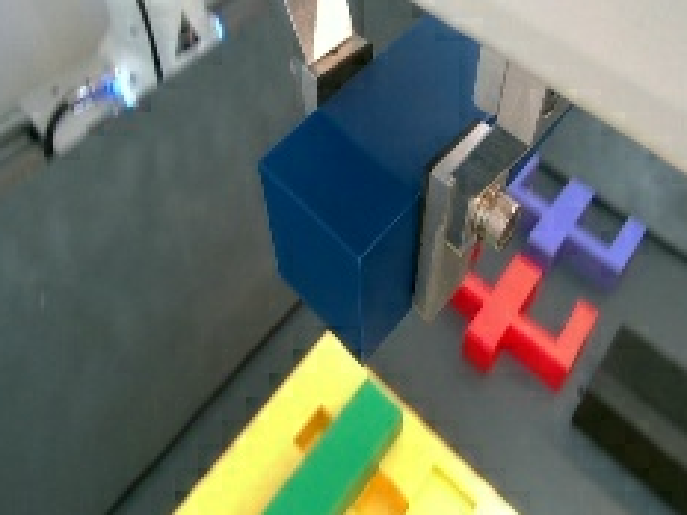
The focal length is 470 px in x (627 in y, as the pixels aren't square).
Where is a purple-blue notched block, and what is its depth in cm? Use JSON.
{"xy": [558, 232], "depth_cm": 51.4}
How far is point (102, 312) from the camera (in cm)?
39.8
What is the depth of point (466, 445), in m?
0.435
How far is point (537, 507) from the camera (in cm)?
40.7
